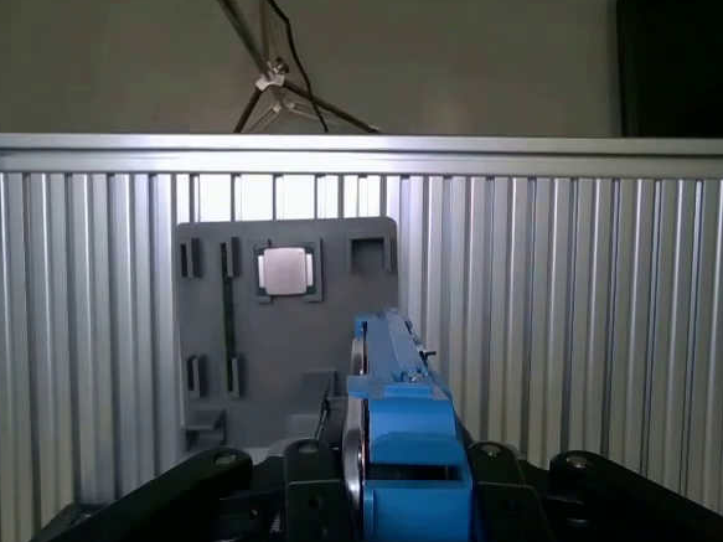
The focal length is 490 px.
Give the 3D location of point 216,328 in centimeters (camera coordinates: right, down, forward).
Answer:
(-13.4, 5.3, 45.2)

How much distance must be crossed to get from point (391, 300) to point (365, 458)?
0.339m

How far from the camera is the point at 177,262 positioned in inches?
16.77

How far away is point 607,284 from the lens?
472 millimetres

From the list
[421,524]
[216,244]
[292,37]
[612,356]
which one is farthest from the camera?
[292,37]

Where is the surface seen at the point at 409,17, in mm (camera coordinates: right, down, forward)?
(124, -652, 1259)

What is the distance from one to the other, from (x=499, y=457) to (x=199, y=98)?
1.332 m

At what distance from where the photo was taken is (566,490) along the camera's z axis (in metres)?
0.119

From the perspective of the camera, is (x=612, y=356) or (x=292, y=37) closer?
(x=612, y=356)

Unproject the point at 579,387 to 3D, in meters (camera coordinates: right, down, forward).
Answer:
(0.209, 0.112, 0.475)

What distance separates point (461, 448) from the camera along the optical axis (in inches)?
4.50

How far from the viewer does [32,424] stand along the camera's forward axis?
460 mm

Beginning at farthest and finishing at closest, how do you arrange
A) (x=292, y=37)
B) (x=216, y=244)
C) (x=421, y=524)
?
(x=292, y=37) > (x=216, y=244) > (x=421, y=524)

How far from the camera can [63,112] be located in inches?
49.69

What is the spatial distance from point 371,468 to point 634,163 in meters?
0.460

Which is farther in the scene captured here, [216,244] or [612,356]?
[612,356]

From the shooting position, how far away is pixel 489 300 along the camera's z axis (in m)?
0.470

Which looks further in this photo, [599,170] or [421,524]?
[599,170]

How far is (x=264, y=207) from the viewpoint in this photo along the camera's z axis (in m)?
0.454

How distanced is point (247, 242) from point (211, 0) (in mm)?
1102

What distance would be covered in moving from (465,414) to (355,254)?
0.186 meters

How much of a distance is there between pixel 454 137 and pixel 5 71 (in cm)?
136.5

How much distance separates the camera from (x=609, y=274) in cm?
47.2
